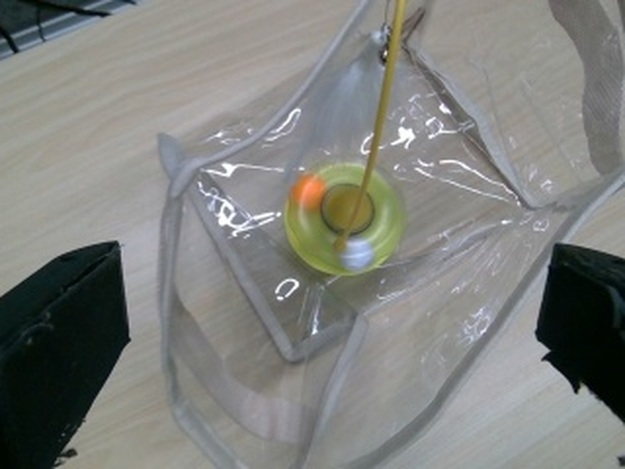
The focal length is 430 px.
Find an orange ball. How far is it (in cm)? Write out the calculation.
Location: (309, 190)
Opposite edges: (301, 206), (316, 177)
Size in the image = sqrt((316 - 301)**2 + (206 - 177)**2) = 33 px
Real size ~ 2.3 cm
Distance from the camera = focal length * real size / size in the image = 430 * 2.3 / 33 = 30.0 cm
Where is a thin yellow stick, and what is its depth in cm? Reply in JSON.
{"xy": [364, 188], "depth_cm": 29.2}
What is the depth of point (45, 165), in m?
0.36
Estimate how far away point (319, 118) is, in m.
0.38
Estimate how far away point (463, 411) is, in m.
0.32
